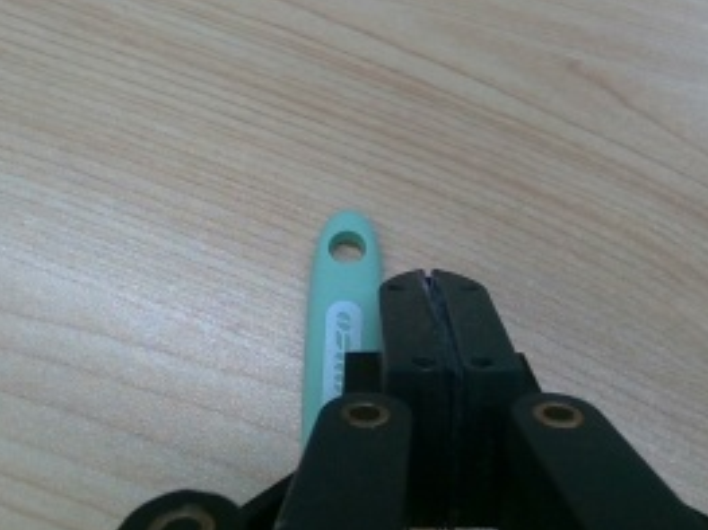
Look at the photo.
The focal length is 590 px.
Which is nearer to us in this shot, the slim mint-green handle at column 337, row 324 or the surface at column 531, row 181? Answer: The slim mint-green handle at column 337, row 324 sits closer.
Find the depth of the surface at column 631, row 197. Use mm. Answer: About 133 millimeters.
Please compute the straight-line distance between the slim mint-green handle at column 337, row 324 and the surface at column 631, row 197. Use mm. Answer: Roughly 79 millimeters in a straight line.
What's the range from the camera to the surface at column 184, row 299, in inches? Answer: It's roughly 4.9 inches from the lens.
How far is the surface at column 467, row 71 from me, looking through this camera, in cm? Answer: Roughly 14.5 centimeters.
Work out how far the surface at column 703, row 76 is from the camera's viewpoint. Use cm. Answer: It's about 14.5 centimeters away.
